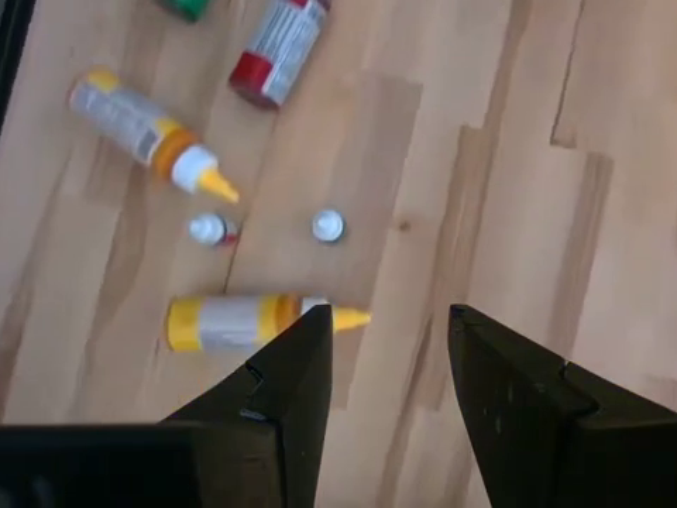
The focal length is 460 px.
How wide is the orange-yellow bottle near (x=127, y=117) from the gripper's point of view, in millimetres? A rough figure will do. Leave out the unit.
32
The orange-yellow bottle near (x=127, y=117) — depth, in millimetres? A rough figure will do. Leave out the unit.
274
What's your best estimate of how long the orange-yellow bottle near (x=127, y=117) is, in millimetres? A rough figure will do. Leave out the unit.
119
